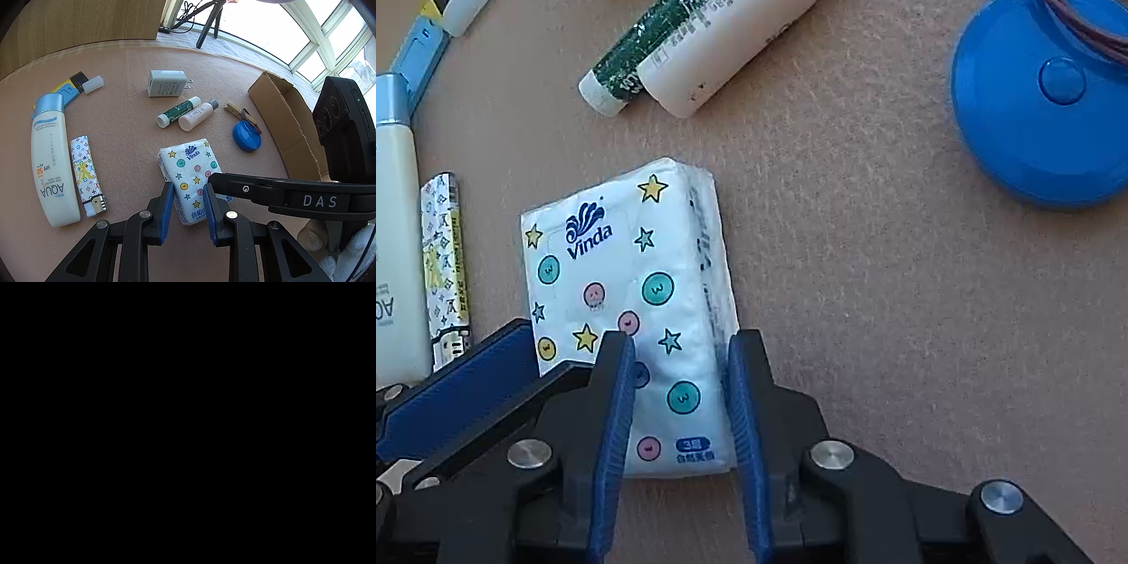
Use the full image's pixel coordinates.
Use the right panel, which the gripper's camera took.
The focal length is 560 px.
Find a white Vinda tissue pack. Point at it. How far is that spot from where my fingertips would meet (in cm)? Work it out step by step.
Where the fingertips would meet: at (683, 358), depth ≈ 12.9 cm
White Vinda tissue pack: at (622, 264), depth ≈ 12.9 cm
Ahead = object depth - fingertip depth = 12.9 - 12.9 = 0.0 cm
Right of the fingertips ≈ -1.4 cm
Down from the fingertips ≈ -2.2 cm
Distance = √(ahead² + right² + down²) = √(0.0² + (-1.4)² + (-2.2)²) = 2.6 cm
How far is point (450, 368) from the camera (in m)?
0.139
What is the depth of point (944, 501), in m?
0.070
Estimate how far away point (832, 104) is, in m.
0.135
